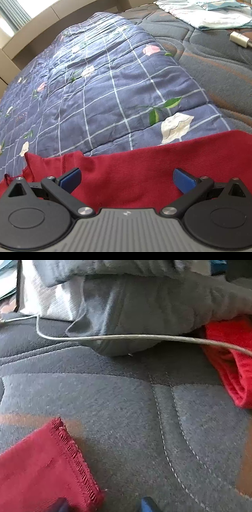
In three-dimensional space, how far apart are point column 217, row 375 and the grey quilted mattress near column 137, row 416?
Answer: They're about 3.7 inches apart.
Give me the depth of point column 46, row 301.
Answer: Somewhere near 14.5 inches.
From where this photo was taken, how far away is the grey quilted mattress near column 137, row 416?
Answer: The camera is 8.8 inches from the grey quilted mattress near column 137, row 416.
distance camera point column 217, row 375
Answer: Depth: 10.0 inches.
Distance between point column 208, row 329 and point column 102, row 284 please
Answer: Best guess: 4.6 inches.
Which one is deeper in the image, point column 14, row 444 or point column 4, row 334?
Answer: Point column 4, row 334 is further away.
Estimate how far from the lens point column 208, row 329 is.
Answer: Roughly 10.7 inches from the viewpoint.
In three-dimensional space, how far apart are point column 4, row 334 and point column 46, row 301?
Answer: approx 3.3 inches
